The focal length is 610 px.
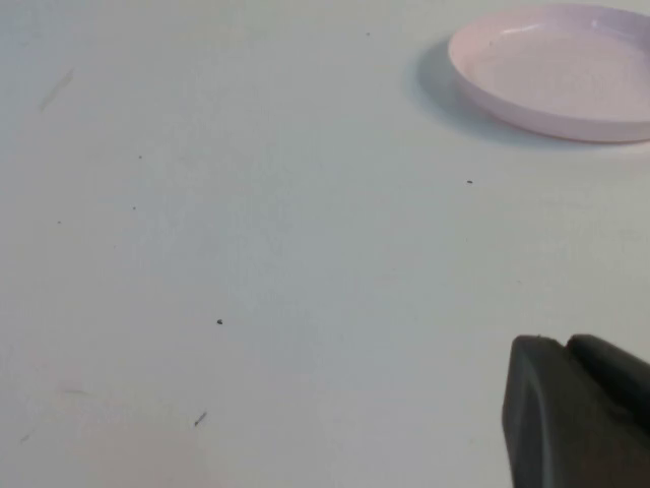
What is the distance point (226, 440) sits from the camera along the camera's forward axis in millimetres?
209

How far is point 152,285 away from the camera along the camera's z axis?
0.872ft

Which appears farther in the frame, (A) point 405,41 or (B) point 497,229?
(A) point 405,41

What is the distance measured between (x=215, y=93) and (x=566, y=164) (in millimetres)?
213

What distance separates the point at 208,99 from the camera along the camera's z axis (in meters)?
0.38

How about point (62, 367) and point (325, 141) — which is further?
point (325, 141)

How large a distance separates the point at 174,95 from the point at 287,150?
101mm

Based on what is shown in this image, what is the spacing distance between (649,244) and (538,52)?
0.19 m

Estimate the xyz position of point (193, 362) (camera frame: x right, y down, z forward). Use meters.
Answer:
(-0.049, 0.042, 0.234)

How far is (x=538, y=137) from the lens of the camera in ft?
1.09

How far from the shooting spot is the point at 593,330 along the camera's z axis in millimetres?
237

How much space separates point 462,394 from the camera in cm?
21.7

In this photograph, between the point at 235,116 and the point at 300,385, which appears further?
the point at 235,116

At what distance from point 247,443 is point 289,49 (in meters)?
0.30

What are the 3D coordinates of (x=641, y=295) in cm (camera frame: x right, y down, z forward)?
(12.8, 1.7, 24.8)

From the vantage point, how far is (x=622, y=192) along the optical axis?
0.29 m

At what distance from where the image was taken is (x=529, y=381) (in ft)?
0.30

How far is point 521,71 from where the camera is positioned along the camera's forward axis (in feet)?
1.30

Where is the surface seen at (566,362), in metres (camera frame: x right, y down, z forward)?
(0.038, 0.017, 0.097)

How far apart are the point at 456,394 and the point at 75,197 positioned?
0.21 m

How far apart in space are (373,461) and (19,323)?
0.15m
